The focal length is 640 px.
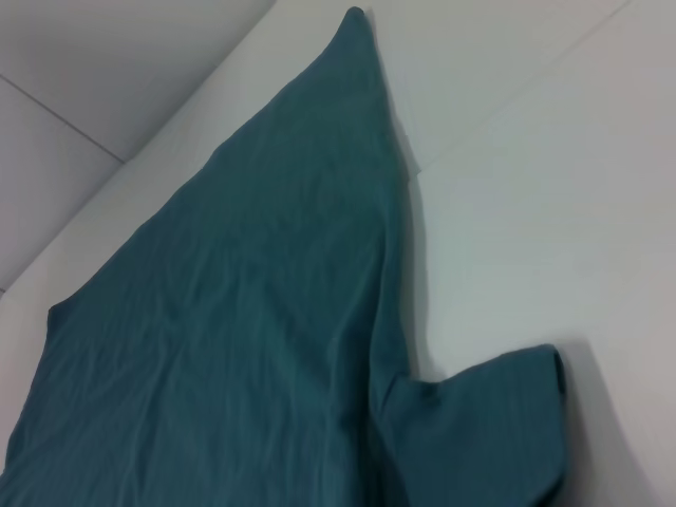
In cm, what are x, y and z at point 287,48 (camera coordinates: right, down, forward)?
(-6.4, -23.4, 72.4)

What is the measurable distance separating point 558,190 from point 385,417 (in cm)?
12.9

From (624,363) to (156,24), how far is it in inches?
32.14

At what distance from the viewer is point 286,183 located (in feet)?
1.691

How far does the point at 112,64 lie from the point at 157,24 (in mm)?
92

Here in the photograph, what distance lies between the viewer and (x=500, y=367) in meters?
0.257

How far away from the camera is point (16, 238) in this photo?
1.100 m

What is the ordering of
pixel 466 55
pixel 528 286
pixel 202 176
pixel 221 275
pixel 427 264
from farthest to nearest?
pixel 202 176 > pixel 221 275 > pixel 466 55 > pixel 427 264 > pixel 528 286

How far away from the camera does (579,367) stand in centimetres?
23.6

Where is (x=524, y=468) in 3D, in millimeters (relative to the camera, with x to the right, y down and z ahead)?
(63, 75, 227)

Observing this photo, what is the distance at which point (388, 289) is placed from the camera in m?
0.330

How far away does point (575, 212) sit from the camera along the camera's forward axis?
27.8cm

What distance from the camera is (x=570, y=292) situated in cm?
25.7

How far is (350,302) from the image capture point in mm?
356

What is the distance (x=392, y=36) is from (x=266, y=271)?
225 millimetres

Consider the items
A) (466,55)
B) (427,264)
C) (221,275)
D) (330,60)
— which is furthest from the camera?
(330,60)

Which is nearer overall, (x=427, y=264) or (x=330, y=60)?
(x=427, y=264)

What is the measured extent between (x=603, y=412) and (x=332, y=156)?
30.4 cm

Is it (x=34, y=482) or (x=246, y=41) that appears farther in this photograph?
(x=246, y=41)

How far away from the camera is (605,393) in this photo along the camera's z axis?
0.223 meters

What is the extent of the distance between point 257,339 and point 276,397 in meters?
0.061

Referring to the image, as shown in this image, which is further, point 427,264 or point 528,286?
point 427,264

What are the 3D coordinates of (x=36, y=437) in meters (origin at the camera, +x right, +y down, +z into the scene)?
(-0.294, 0.174, 0.617)
